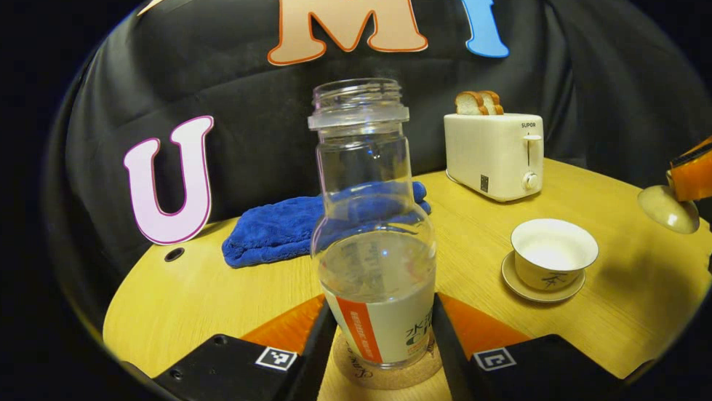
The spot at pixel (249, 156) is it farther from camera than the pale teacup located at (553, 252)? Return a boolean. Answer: true
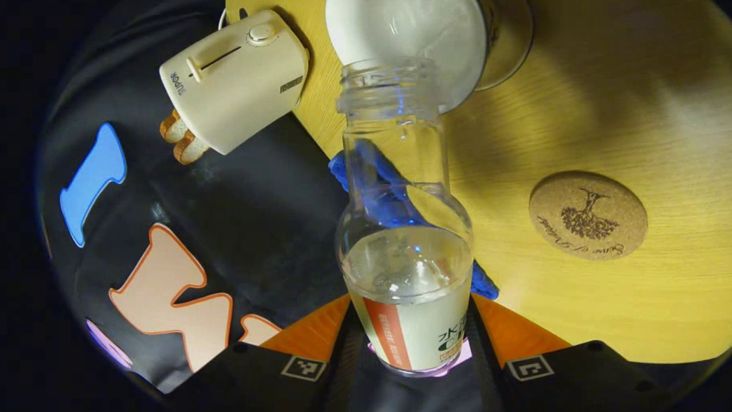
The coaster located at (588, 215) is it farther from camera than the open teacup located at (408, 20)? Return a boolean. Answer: true
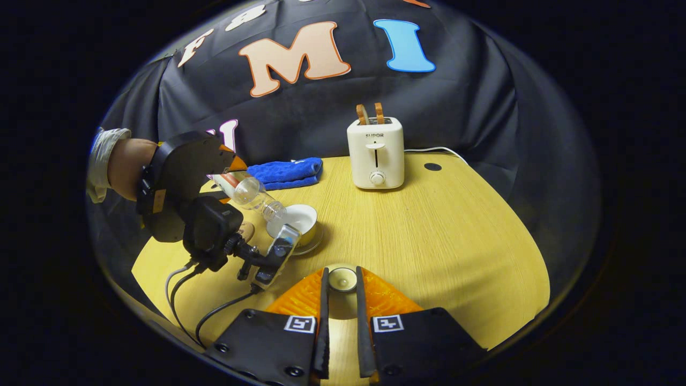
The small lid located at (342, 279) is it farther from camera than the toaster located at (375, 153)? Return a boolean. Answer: false
